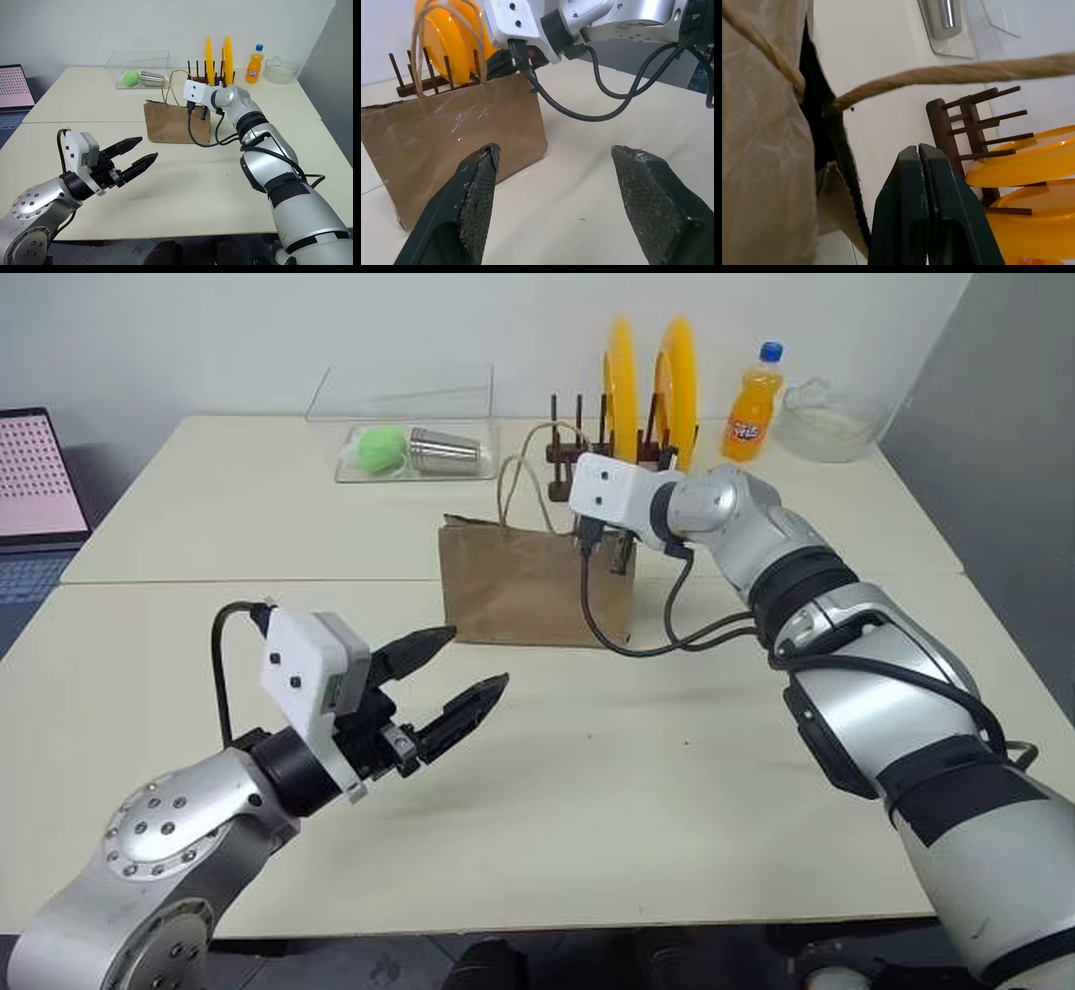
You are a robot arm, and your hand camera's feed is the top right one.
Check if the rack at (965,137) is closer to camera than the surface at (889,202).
No.
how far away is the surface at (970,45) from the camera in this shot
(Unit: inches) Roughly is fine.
It's 19 inches away.
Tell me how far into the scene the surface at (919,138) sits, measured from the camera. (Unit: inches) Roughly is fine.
Around 12 inches.
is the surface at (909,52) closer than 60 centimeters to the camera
Yes.
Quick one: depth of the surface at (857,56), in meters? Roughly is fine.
Around 0.25 meters.
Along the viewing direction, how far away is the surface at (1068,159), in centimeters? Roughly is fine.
21 centimeters from the camera.
